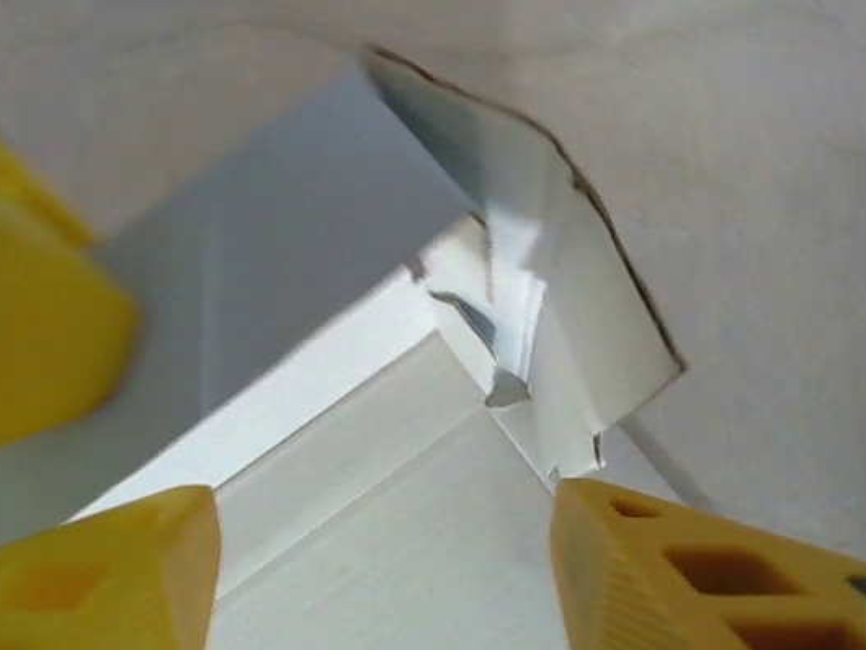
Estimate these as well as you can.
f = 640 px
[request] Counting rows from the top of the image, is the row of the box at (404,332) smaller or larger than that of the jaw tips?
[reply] Smaller.
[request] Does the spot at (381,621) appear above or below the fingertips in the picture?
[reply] Below.
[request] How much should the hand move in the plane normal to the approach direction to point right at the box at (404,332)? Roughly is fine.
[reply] Right: 1 cm / down: 3 cm.
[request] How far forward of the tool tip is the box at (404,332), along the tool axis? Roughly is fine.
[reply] 10 cm.
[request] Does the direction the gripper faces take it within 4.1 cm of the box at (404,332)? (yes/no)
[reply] Yes.
